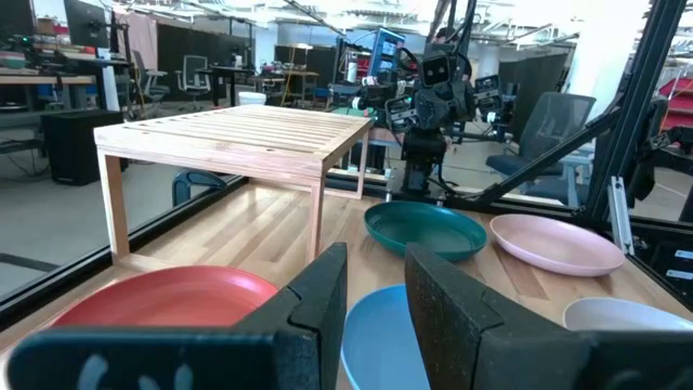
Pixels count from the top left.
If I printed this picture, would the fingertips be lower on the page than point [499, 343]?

no

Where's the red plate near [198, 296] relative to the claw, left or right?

left

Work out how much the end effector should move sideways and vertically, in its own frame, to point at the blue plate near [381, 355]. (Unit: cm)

right: 1.9 cm, then down: 19.0 cm

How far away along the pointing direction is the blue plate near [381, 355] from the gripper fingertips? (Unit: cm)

15.6 cm

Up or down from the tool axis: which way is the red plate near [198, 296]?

down

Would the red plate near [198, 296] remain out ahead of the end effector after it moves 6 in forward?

yes

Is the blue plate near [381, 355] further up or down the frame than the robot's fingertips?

down

